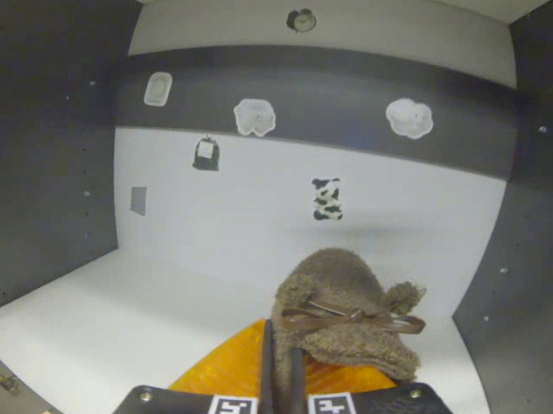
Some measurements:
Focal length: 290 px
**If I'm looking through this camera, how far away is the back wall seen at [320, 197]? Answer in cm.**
30.0

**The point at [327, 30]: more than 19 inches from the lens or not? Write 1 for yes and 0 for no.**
0

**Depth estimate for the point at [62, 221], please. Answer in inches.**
10.9

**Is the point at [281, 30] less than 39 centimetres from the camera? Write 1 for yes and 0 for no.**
1

